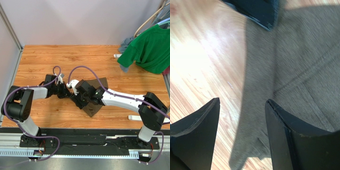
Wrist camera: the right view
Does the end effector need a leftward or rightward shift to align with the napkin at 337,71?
right
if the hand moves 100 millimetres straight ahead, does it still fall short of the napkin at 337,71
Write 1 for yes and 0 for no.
0
